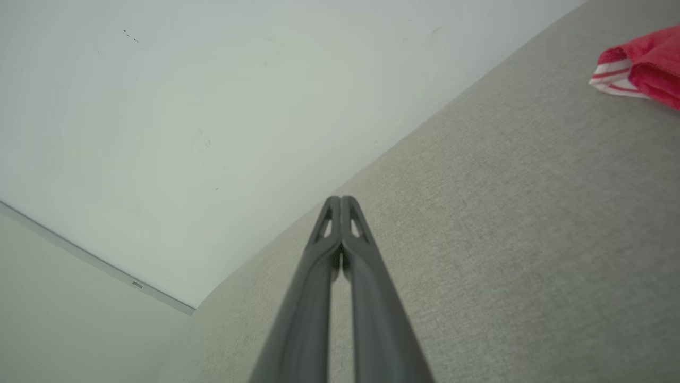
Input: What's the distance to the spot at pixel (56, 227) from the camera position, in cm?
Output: 84.8 centimeters
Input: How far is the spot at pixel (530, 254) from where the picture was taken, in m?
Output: 0.172 meters
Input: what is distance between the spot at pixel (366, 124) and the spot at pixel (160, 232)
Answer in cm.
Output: 73.4 centimeters
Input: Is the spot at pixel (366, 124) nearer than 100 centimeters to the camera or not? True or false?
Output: true
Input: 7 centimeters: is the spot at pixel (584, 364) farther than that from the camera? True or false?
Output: true
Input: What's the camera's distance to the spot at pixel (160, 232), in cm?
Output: 82.2 centimeters
